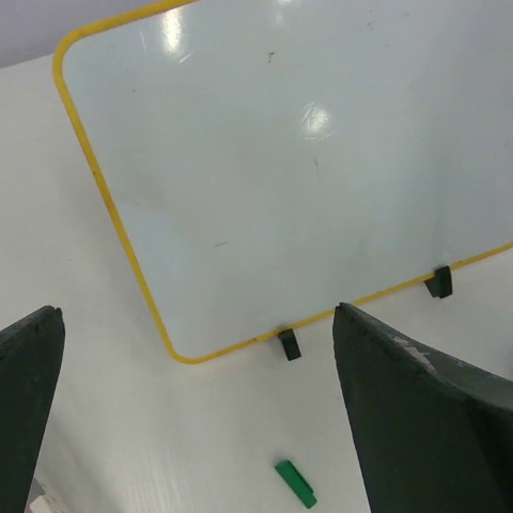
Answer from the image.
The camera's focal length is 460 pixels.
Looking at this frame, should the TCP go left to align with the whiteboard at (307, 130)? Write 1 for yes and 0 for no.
0
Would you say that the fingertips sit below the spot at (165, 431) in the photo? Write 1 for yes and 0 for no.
0.
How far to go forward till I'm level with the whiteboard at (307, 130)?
0.199 m.
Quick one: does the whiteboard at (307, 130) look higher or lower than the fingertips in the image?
Higher.
